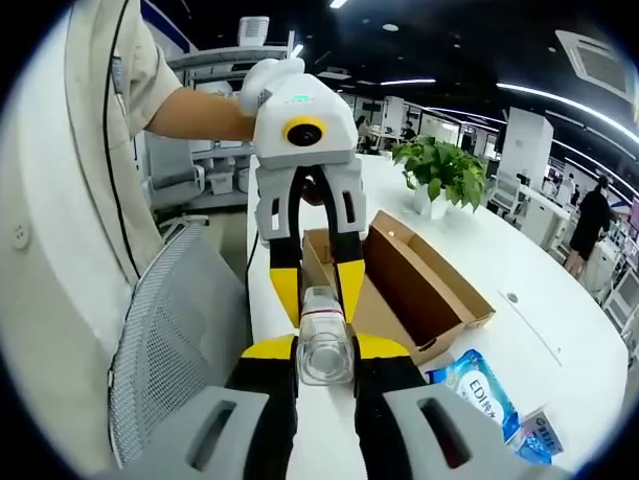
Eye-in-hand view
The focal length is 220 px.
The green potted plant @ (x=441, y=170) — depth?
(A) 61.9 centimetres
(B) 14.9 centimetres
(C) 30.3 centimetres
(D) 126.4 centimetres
A

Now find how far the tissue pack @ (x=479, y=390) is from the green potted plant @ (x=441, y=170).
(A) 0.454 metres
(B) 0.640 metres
B

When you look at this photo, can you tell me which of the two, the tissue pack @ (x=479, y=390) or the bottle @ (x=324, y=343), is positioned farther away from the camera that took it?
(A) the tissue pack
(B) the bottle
A

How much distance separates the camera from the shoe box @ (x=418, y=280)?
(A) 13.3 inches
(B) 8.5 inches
A

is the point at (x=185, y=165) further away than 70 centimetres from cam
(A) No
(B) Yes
B

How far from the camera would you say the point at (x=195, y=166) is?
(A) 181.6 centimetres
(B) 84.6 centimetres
A

